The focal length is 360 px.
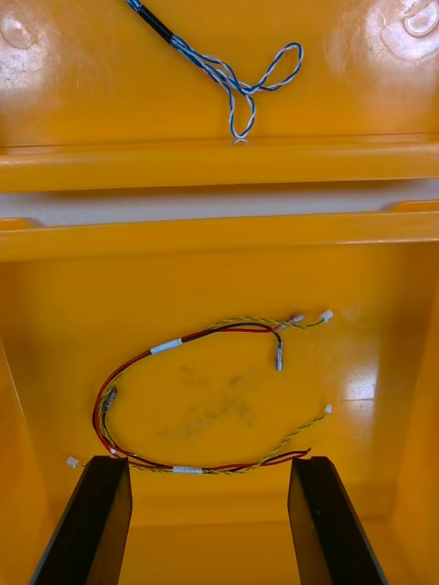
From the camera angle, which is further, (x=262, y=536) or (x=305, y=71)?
(x=262, y=536)

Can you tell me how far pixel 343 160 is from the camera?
0.490ft

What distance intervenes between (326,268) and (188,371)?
0.12 m

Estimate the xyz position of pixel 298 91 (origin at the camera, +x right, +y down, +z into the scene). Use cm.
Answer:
(4.7, -10.8, 19.3)

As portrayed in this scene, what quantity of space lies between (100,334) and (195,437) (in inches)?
4.37

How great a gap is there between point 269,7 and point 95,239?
0.477 feet

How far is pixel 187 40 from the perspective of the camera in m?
0.18

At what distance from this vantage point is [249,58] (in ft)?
0.61

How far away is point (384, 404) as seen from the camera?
274 mm

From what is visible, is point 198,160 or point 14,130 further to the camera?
point 14,130

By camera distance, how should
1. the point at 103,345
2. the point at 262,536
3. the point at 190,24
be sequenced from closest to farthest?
the point at 190,24
the point at 103,345
the point at 262,536

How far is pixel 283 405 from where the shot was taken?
0.888ft

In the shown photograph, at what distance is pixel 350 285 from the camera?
23.6cm

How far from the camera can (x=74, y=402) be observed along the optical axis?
10.50 inches

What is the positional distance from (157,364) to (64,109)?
0.550ft

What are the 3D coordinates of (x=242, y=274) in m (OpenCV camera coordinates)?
(0.020, -0.011, 0.232)

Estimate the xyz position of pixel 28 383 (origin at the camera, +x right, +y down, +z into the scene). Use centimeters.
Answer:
(-13.3, 6.6, 26.1)

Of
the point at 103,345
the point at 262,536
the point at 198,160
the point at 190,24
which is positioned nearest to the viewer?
the point at 198,160

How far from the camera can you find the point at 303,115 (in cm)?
19.8

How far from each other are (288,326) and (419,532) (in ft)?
0.66

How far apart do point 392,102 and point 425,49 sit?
0.03 metres

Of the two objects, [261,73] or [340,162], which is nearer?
[340,162]

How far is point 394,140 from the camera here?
202mm
